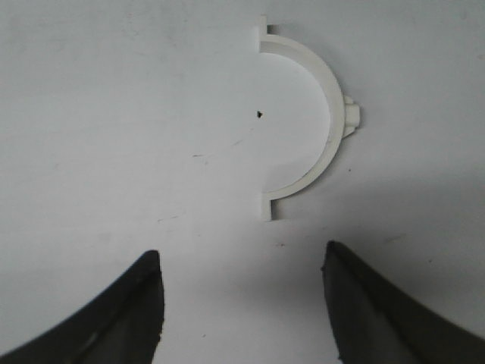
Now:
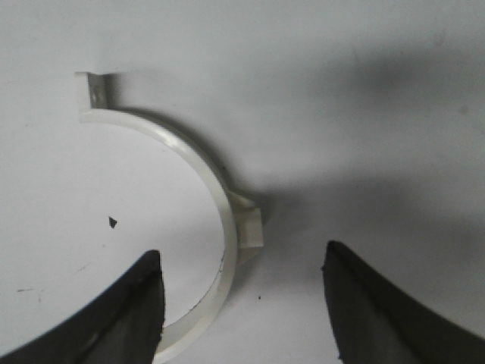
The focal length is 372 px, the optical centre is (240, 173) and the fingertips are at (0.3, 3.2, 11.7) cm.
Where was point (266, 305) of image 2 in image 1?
[354, 175]
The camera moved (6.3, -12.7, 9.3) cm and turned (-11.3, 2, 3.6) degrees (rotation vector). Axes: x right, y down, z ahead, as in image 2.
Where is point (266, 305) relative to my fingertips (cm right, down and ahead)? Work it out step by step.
Match in image 1: (354, 175)
Lens distortion: small
Without the rotation = (354, 175) rotated by (11.3, -2, -3.6) degrees = (340, 94)
Shift in y = 94 - 305 = -211 px
Pixels from centre = 94 - 173 = -79 px
Depth = (focal length * move down - pixels from centre * move ahead) / shift = (372 * (-12.7) - (-79) * 9.3) / (-211) = (-4724.4 - (-734.7)) / (-211) = -3989.7 / (-211) = 18.9 cm
Right of the camera = (x - centre x) * depth / focal length = (266 - 240) * 18.9 / 372 = 1.3 cm
Down from the camera = (y - centre y) * depth / focal length = (305 - 173) * 18.9 / 372 = 6.7 cm
Offset = (right, down, depth) - fingertips = (1.3, 6.7, 18.9) - (0.3, 3.2, 11.7) = (1.0, 3.5, 7.2) cm
Would closing now pinch that exact spot? no
